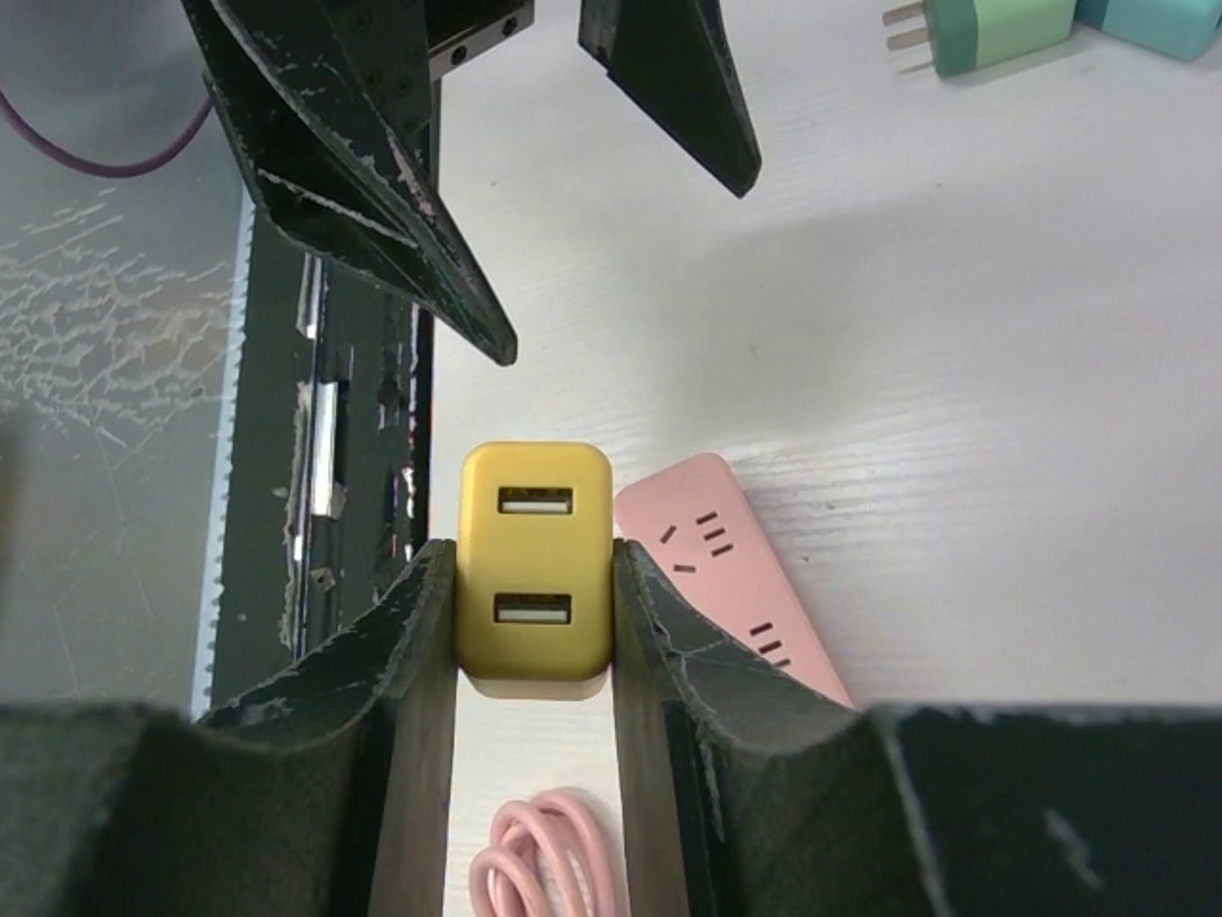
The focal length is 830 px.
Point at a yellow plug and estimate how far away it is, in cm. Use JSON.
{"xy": [533, 501], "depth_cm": 13.9}
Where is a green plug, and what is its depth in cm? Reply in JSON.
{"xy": [978, 37], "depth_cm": 29.9}
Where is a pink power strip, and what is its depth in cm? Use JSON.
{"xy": [686, 516], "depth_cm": 28.7}
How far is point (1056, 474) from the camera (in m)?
0.27
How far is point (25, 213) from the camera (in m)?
0.60
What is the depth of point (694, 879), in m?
0.06
